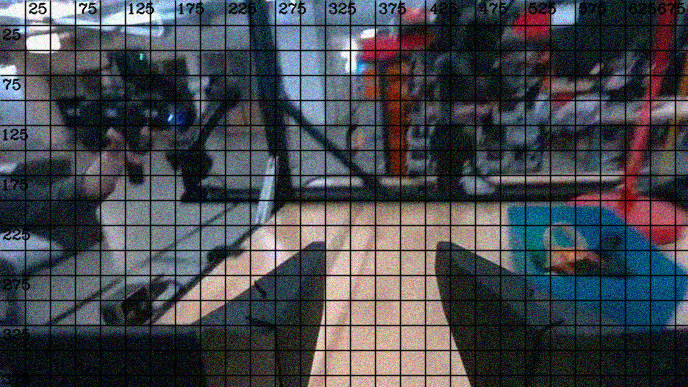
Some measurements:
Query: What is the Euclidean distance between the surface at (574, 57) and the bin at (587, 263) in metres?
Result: 3.69
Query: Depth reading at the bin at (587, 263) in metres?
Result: 0.38
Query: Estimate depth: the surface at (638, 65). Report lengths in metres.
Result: 2.83
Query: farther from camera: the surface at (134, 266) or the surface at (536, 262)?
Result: surface at (134, 266)
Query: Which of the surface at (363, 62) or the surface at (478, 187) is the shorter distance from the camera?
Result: surface at (478, 187)
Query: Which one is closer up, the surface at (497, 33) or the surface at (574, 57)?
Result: surface at (497, 33)
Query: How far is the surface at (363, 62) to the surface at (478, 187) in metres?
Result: 2.07
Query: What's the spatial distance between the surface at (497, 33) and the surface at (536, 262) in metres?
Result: 0.30
